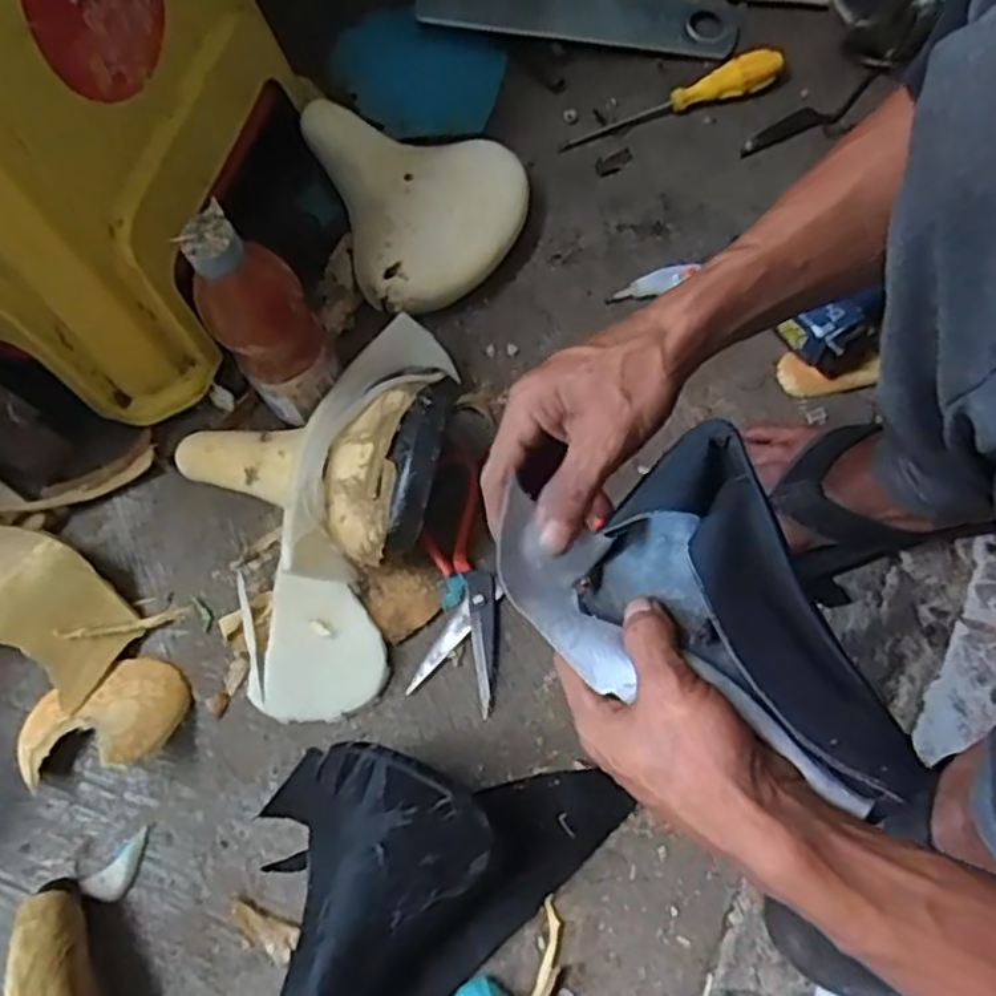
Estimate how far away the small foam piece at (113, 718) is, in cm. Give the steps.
Edges: (17, 757), (190, 687)
Real size parallel to the image plane ≈ 13.5 cm
Apparent size = √((190 - 17)² + (757 - 687)²) = 187 px
Focal length ≈ 820 px
Depth = focal length · real size / apparent size = 820 · 13.5 / 187 = 59.2 cm
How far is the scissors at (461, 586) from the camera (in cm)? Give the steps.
Edges: (469, 464), (485, 719)
Real size parallel to the image plane ≈ 19.7 cm
Apparent size = √((485 - 469)² + (719 - 464)²) = 256 px
Depth = focal length · real size / apparent size = 820 · 19.7 / 256 = 63.1 cm
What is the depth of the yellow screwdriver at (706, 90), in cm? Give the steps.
Edges: (564, 151), (771, 48)
Real size parallel to the image plane ≈ 21.4 cm
Apparent size = √((771 - 564)² + (151 - 48)²) = 231 px
Depth = focal length · real size / apparent size = 820 · 21.4 / 231 = 76.0 cm
